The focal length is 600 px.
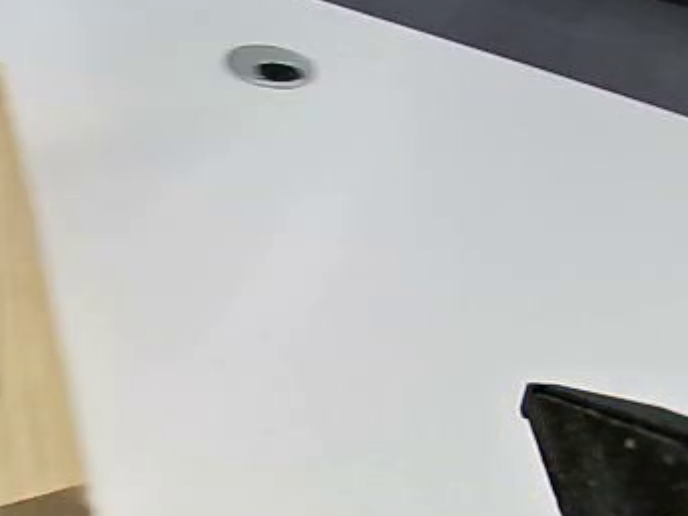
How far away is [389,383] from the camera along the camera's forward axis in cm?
22.9

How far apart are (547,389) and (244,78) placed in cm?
34.8

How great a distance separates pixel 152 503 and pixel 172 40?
1.122 feet

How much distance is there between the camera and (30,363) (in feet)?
0.54

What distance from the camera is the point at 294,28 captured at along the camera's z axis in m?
0.49

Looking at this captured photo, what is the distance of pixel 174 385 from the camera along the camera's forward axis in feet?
0.66

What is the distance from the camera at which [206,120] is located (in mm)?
354

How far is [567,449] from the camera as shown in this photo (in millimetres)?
92

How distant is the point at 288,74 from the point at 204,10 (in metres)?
0.10

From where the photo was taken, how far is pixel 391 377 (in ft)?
0.76

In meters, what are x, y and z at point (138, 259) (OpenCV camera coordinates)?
(-0.085, 0.000, 0.245)

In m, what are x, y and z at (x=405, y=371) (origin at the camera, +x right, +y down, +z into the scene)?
(0.024, 0.044, 0.237)

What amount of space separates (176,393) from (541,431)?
5.27 inches

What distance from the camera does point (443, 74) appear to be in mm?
478

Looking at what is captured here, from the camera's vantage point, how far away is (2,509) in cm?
13.4

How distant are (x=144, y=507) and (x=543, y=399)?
122 mm

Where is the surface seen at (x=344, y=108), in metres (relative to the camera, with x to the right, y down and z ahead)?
(-0.002, -0.092, 0.405)
